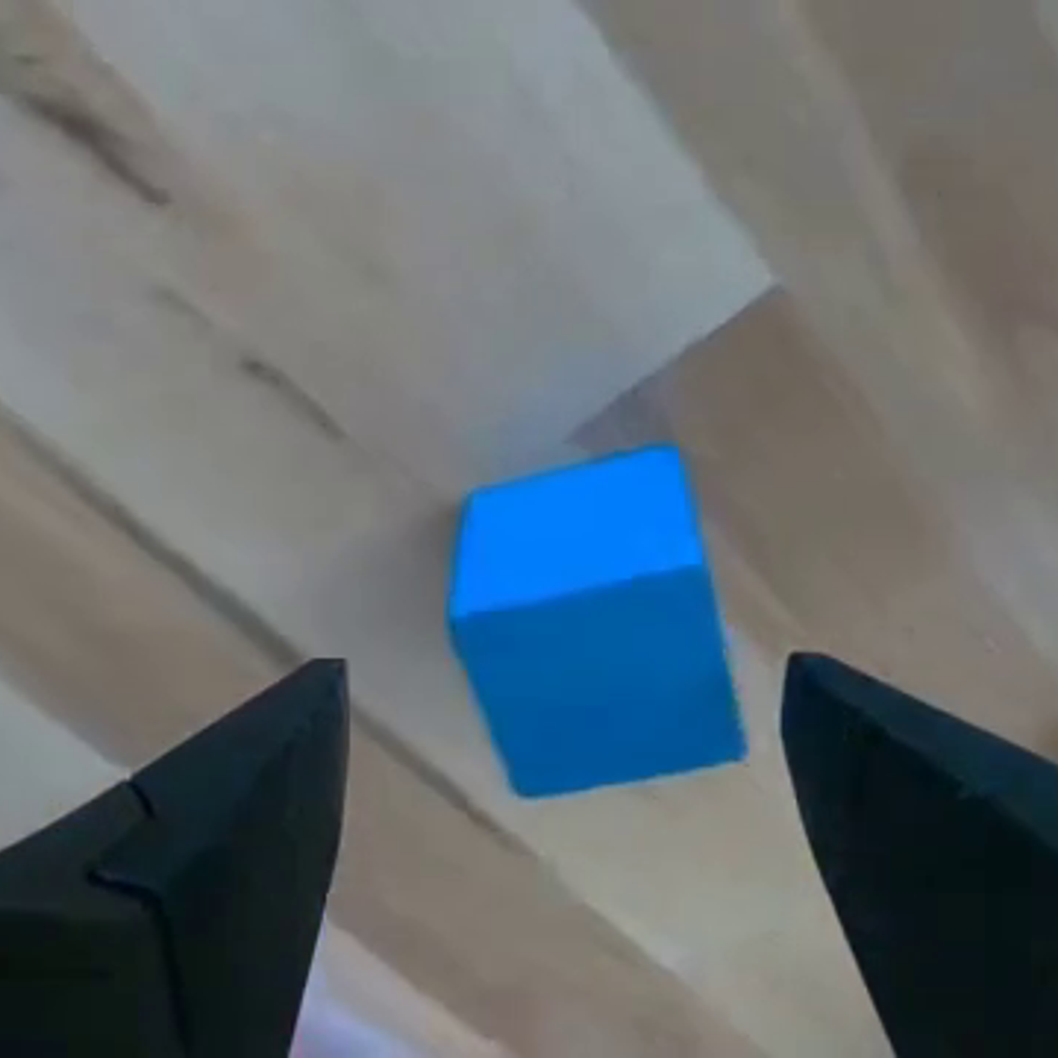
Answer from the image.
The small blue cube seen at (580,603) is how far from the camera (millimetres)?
105
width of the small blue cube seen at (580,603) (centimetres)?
2.9
